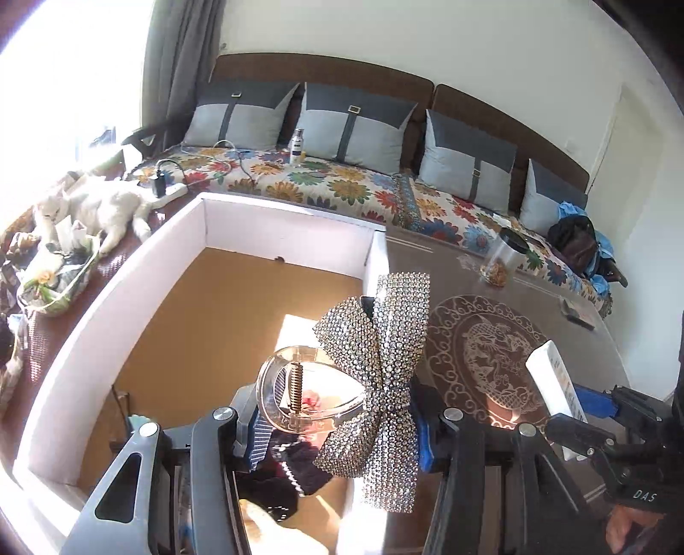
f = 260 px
* **camera depth of the surface at (330, 72):** 101.7 centimeters.
* **the surface at (369, 379)-to-surface at (115, 310) depth gap:** 13.2 centimeters.
* **deeper of the surface at (241, 121) and the surface at (353, 438):** The surface at (241, 121).
* **the surface at (451, 125) distance from lens:** 103.8 centimeters.
* **depth to the surface at (328, 188):** 87.7 centimeters.
* **distance between the surface at (328, 188) and the surface at (241, 121):** 68.6 centimeters.
